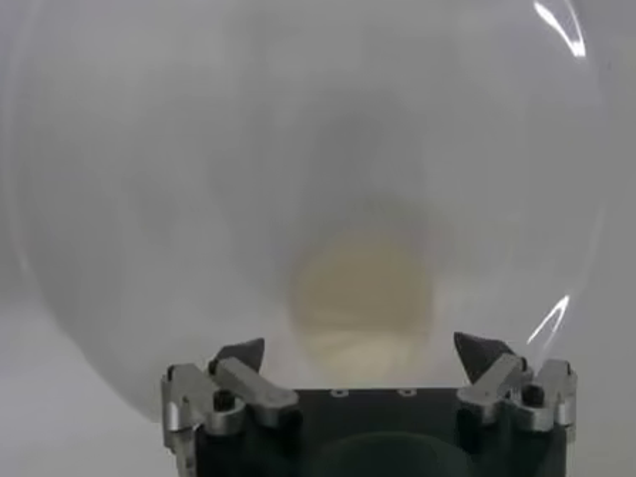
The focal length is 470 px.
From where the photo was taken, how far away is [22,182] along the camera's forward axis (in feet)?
0.679

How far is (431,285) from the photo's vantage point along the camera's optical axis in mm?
269

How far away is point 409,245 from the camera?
0.263 meters

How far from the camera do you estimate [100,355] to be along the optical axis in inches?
8.89

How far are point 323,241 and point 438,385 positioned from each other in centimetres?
11.5

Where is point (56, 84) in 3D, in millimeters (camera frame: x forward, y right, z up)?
(206, -113, 66)

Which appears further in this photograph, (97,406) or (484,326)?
(484,326)

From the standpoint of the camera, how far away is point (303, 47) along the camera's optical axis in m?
0.239

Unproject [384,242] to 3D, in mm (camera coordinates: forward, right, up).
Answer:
(260, 37, -2)

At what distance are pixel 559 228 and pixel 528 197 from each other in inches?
1.24

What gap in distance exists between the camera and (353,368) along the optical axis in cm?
26.1

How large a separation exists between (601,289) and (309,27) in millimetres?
248

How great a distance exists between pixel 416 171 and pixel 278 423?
0.164 meters

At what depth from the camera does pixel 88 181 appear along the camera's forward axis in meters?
0.217

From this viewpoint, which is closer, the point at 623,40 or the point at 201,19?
the point at 201,19

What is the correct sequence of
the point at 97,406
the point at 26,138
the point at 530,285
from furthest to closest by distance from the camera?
the point at 530,285 > the point at 97,406 > the point at 26,138

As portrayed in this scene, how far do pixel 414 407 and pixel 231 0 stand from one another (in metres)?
0.199

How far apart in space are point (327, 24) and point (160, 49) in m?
0.084

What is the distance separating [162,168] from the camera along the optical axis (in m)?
0.227

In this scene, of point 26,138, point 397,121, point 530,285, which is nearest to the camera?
point 26,138

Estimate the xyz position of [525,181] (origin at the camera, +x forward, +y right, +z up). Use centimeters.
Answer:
(27.8, 12.6, 3.4)

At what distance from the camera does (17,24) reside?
8.36 inches

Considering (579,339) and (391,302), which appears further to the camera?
(579,339)
